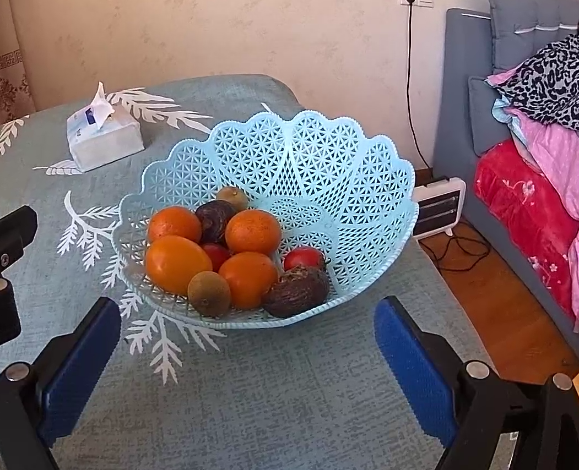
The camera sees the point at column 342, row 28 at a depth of 1095 mm.
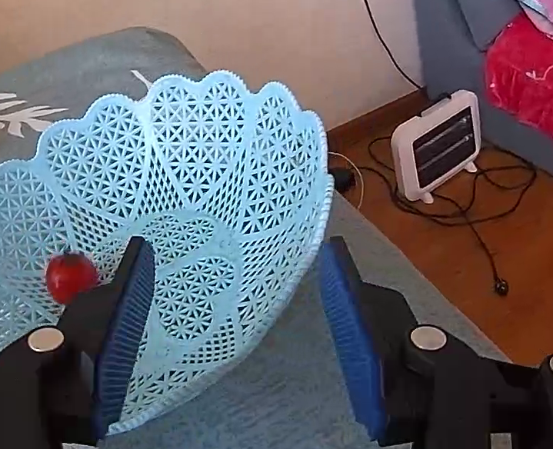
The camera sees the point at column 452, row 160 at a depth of 1309 mm.
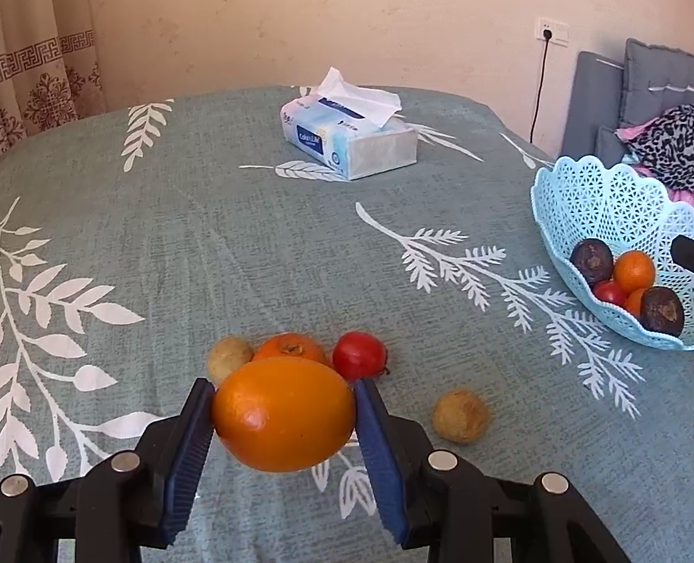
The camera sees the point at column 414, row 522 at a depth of 65 mm.
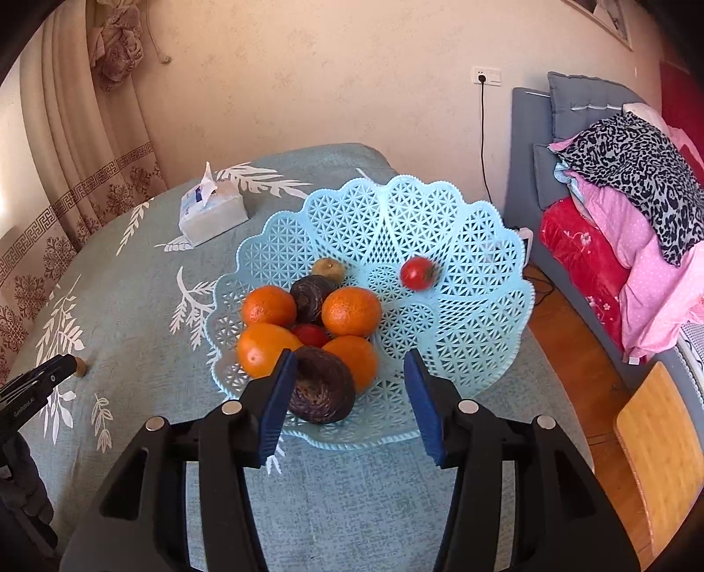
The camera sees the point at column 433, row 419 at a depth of 76 mm.
